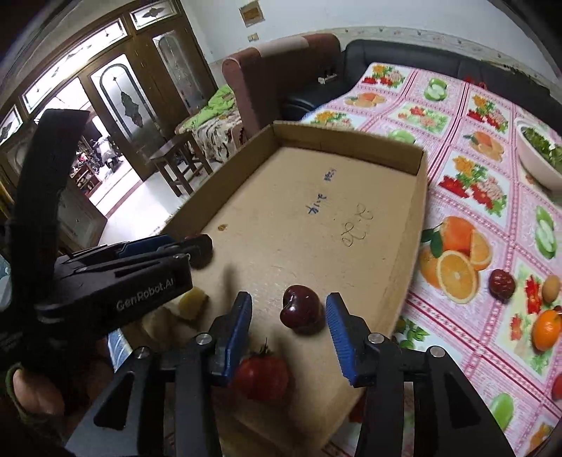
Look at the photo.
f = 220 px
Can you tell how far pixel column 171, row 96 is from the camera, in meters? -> It's roughly 2.106 meters from the lens.
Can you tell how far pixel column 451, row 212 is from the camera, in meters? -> It's roughly 0.172 meters from the lens.
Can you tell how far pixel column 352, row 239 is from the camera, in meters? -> It's roughly 0.178 meters from the lens.
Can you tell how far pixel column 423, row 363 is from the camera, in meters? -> It's roughly 0.062 meters from the lens.
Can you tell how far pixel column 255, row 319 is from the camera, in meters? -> It's roughly 0.156 meters from the lens.
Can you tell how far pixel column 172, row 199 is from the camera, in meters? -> It's roughly 1.830 meters from the lens.
